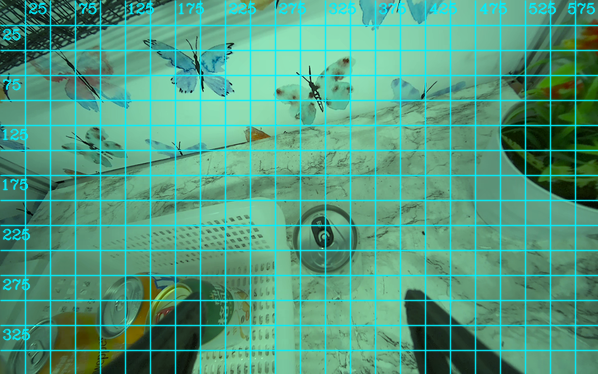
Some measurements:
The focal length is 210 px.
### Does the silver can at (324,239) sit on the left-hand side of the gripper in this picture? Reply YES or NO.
NO.

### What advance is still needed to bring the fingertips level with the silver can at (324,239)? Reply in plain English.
The approach-axis offset between the TCP and the silver can at (324,239) is 2.8 inches.

